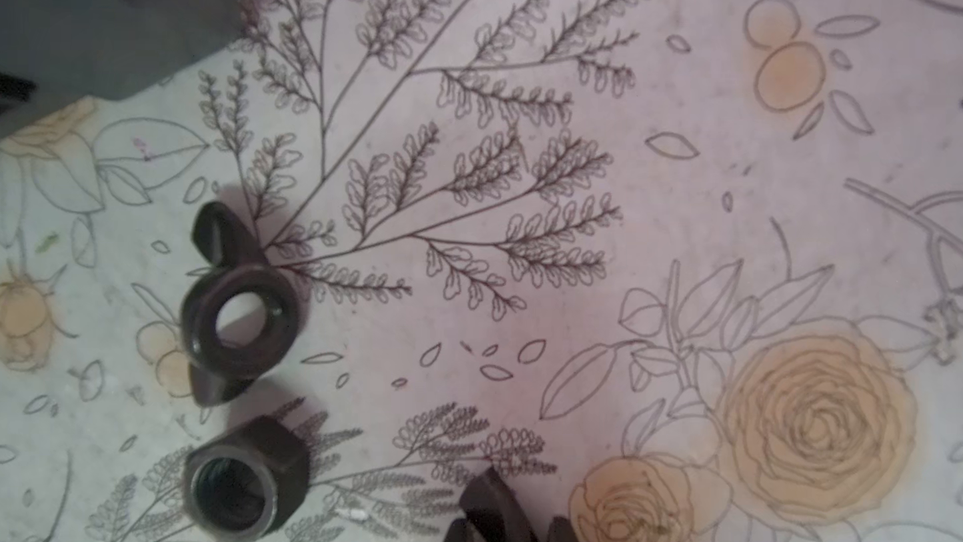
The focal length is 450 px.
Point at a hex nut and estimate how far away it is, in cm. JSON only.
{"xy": [246, 477], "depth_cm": 9.5}
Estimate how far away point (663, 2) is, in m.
0.085
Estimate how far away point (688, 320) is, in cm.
9.1
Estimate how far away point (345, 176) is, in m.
0.093
